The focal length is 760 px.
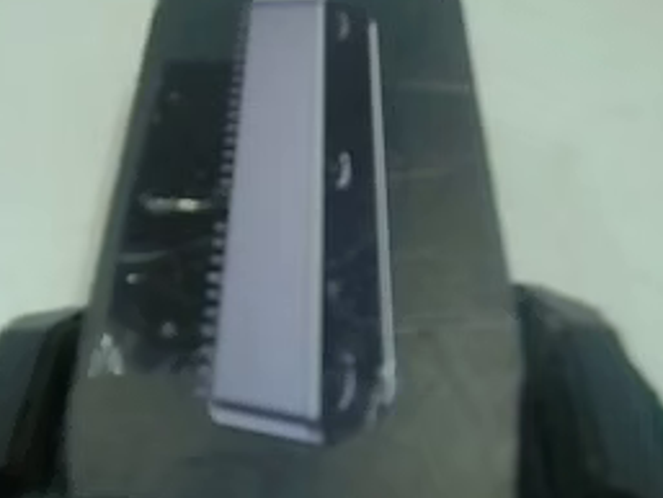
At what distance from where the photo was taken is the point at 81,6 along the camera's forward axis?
169 millimetres

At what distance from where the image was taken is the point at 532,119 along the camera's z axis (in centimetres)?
16.6

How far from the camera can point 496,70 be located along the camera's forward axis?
17.6 cm

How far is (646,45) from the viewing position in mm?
192

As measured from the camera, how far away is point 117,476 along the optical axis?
76 millimetres
